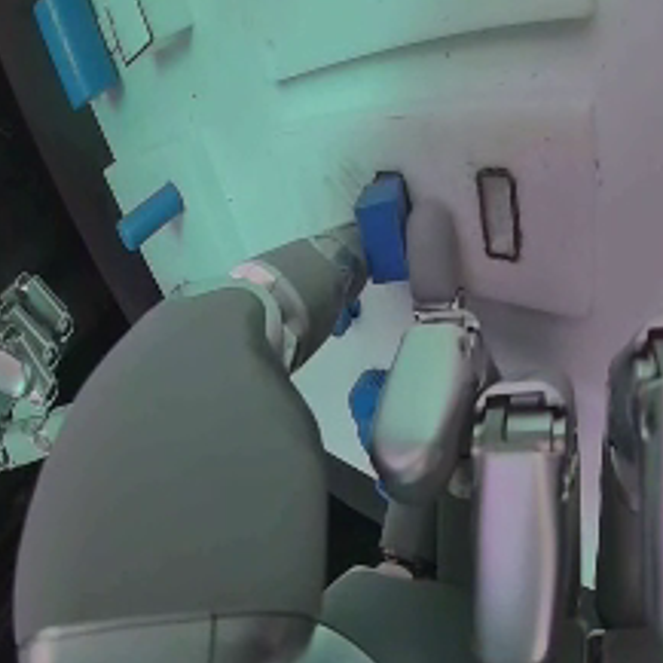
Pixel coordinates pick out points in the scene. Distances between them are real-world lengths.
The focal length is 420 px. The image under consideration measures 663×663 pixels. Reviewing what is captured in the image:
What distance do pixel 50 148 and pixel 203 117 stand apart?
0.40 metres

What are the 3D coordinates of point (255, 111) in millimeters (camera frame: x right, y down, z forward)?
(-33, -74, 165)

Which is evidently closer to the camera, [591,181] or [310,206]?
[591,181]

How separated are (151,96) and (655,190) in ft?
0.79

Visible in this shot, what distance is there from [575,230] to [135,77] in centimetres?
23.6

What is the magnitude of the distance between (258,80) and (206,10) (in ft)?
0.12

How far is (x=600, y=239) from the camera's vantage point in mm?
99

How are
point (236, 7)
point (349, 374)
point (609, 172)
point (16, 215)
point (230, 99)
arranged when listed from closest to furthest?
point (609, 172) < point (236, 7) < point (230, 99) < point (349, 374) < point (16, 215)

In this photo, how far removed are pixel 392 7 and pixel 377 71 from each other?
0.075ft

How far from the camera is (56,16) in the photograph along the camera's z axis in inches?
7.17

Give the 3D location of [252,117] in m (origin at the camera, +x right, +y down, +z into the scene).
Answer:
(-0.035, -0.073, 0.168)

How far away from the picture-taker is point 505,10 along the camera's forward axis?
0.08 m

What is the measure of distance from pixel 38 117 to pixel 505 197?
1.812 ft

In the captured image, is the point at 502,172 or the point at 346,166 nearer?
the point at 502,172

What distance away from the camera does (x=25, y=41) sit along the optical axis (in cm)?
32.9

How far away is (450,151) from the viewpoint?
11.0 centimetres

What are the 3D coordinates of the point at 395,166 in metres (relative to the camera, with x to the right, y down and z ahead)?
(0.020, -0.042, 0.126)

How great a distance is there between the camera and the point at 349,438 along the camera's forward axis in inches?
11.02

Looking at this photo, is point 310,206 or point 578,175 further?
point 310,206

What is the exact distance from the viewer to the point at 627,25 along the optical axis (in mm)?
67

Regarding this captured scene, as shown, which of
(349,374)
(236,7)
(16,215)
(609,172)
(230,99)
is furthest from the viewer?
(16,215)

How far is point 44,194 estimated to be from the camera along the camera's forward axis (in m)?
0.83

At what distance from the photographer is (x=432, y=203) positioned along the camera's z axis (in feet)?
0.40
